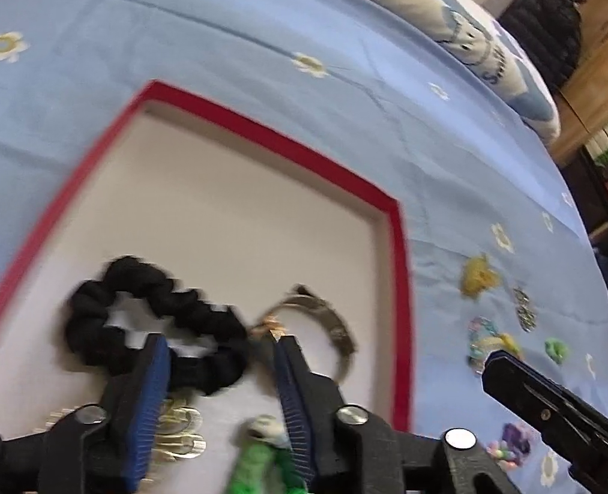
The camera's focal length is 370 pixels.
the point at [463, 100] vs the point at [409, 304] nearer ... The point at [409, 304].
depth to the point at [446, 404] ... 25.0 cm.
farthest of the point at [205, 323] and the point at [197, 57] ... The point at [197, 57].
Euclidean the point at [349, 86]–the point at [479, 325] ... 29.7 cm.
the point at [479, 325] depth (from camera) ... 32.7 cm.
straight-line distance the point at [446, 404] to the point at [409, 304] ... 9.2 cm.
